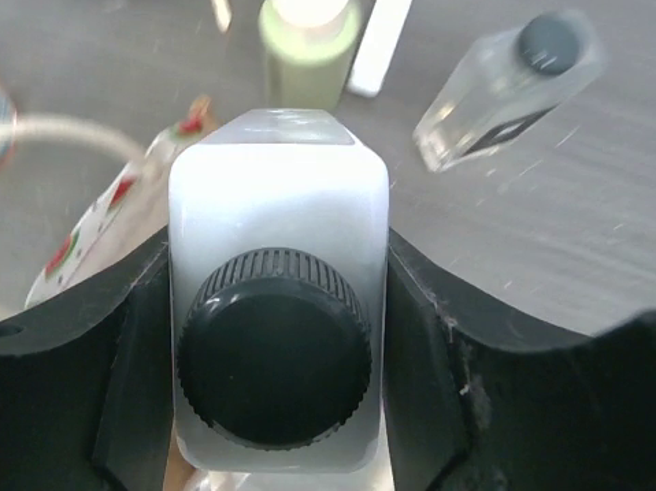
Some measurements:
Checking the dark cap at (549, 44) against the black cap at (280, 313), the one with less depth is the black cap.
